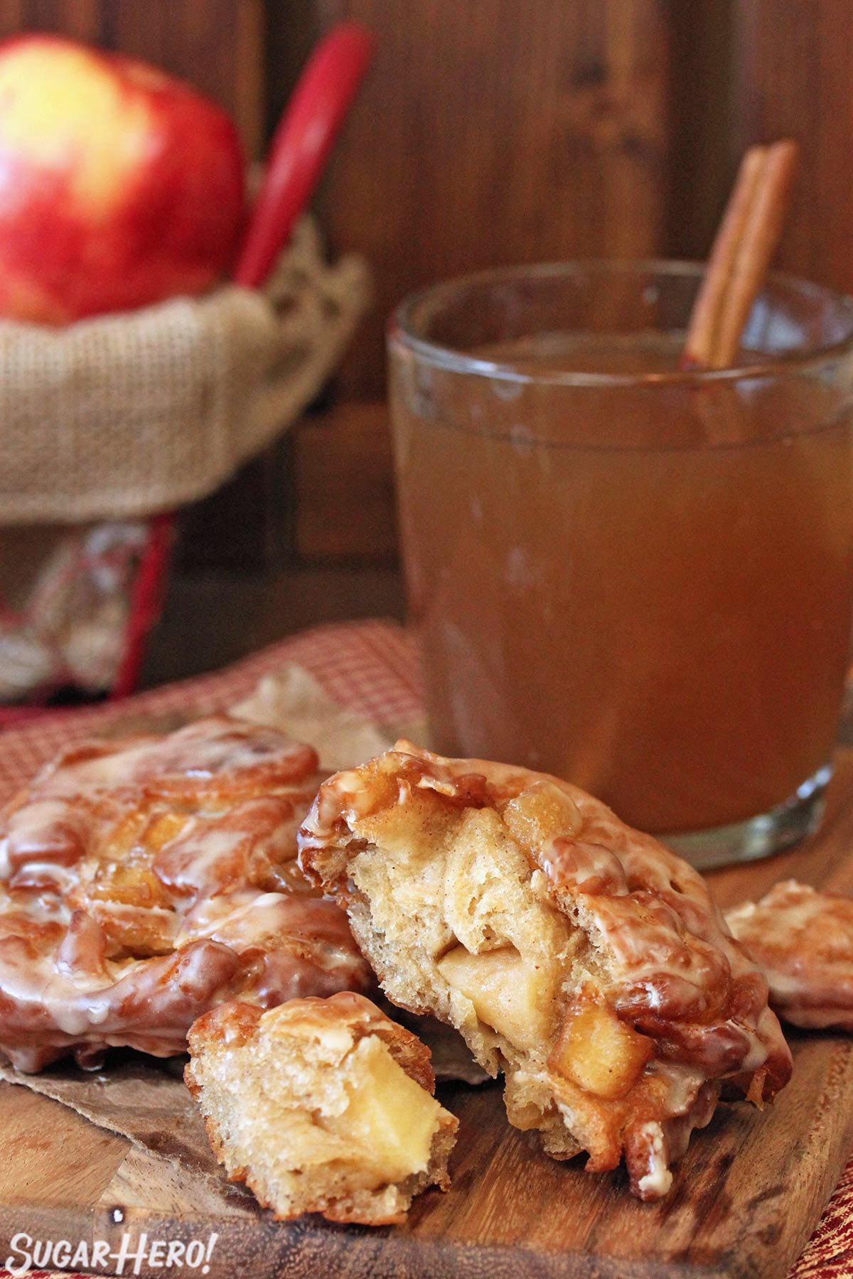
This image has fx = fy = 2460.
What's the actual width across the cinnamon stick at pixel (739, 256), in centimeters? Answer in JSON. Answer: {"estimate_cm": 1.1}
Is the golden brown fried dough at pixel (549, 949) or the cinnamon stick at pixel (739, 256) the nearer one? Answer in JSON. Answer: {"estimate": "golden brown fried dough"}
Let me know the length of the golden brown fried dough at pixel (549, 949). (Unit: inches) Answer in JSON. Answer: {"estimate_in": 3.0}
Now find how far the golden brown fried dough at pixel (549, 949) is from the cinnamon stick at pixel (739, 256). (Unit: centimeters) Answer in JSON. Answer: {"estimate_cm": 16.2}
